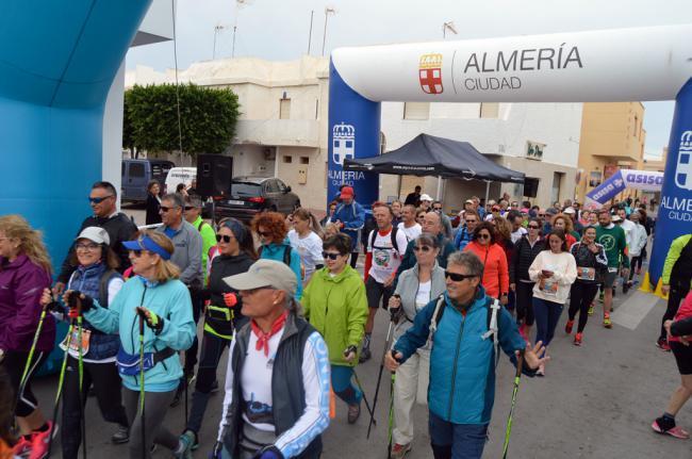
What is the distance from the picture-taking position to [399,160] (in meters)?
12.4

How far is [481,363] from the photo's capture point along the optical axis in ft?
9.98

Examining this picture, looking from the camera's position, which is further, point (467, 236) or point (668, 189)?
point (668, 189)

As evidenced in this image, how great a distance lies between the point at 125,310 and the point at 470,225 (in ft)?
16.9

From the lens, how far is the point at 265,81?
2967 centimetres

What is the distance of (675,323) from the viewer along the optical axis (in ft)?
13.7

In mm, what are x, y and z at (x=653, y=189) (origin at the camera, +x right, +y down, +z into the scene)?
(12615, -1662, 21625)

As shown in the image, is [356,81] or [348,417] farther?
[356,81]

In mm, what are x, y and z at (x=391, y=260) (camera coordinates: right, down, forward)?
(539, 368, 6277)

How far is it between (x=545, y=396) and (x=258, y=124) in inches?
1000

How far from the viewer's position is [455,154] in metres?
13.6

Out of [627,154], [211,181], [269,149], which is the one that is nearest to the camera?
[211,181]

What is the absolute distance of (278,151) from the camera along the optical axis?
96.5 feet

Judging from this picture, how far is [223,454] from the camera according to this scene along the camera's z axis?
2.47 meters

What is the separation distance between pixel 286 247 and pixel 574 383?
3.70 meters

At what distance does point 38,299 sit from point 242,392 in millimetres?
2093

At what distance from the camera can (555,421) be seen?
16.3ft

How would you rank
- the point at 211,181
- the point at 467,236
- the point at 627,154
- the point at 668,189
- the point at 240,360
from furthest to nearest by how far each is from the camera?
the point at 627,154
the point at 211,181
the point at 668,189
the point at 467,236
the point at 240,360

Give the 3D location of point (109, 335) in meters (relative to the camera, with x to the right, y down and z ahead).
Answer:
(-1.56, 0.70, 3.46)

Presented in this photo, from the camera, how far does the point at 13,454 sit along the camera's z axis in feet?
5.83

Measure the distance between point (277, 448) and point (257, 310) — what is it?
59 centimetres

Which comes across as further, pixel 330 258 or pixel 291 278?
pixel 330 258

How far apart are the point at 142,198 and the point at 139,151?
37.9ft
